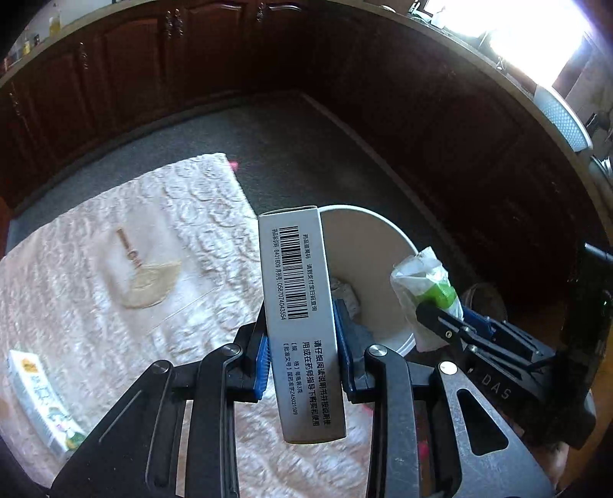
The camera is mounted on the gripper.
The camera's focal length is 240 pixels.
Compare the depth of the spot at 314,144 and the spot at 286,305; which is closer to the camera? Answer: spot at 286,305
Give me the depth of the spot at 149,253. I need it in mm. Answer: 203
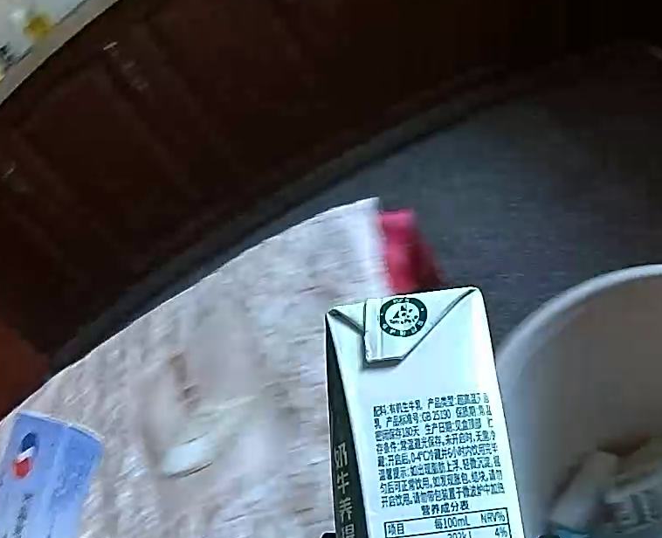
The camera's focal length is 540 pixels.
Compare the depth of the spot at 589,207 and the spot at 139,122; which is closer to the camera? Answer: spot at 589,207
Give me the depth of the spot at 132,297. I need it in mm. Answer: 1531
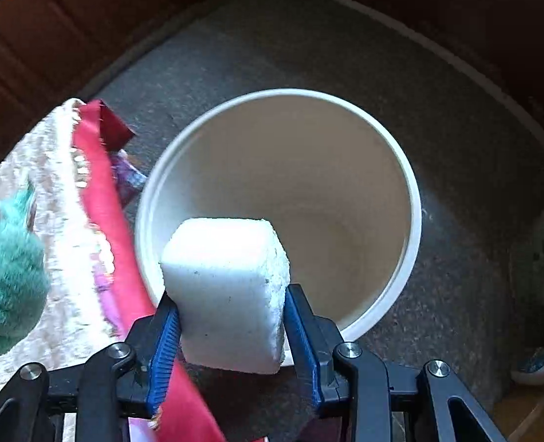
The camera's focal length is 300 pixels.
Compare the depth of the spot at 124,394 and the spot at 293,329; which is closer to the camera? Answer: spot at 124,394
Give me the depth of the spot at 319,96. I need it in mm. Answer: 299
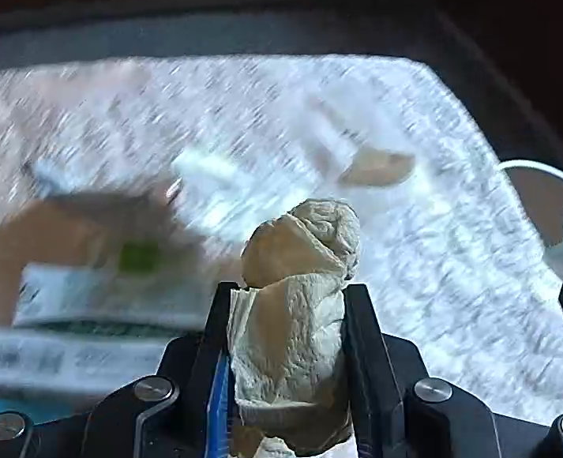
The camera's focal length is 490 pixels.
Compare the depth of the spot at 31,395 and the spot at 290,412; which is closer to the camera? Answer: spot at 290,412
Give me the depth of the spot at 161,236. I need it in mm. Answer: 259
